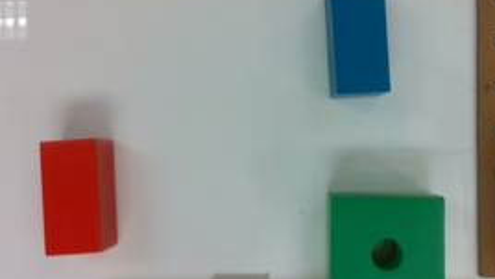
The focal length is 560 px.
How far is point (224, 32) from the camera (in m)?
0.32
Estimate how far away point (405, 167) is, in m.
0.32
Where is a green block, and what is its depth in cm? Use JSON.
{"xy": [386, 237], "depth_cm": 29.4}
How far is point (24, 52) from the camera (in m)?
0.32
